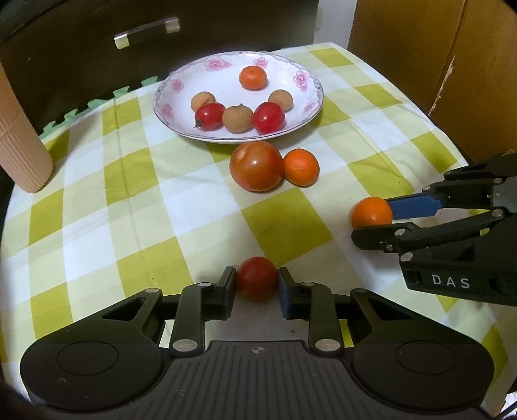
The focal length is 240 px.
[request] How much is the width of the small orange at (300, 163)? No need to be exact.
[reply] 3 cm
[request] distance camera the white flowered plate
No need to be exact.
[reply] 28 cm
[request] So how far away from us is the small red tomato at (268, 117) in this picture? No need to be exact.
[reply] 21 cm
